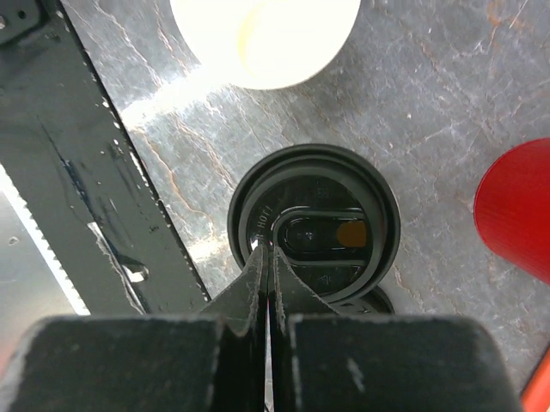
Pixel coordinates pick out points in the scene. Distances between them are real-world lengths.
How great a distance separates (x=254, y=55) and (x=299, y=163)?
0.188ft

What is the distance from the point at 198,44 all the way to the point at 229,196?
149mm

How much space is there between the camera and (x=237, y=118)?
10.86 inches

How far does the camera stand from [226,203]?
0.293 m

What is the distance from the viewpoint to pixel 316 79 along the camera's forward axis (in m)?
0.264

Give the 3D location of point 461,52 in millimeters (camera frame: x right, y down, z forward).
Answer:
(143, -117, 252)

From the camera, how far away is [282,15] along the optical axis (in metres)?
0.159

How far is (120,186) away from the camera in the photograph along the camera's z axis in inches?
11.62

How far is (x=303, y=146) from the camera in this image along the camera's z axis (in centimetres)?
16.0

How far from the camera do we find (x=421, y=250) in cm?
28.9

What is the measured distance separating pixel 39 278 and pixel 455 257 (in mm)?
385

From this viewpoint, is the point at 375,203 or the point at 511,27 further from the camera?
the point at 511,27

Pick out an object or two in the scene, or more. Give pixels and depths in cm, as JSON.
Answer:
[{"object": "lidded cup", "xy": [365, 210], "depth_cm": 15.3}]

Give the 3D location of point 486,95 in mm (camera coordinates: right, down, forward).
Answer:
(165, -86, 257)

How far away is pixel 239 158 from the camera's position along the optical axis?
0.283 meters

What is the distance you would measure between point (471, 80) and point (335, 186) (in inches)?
7.18

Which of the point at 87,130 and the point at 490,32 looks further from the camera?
the point at 87,130
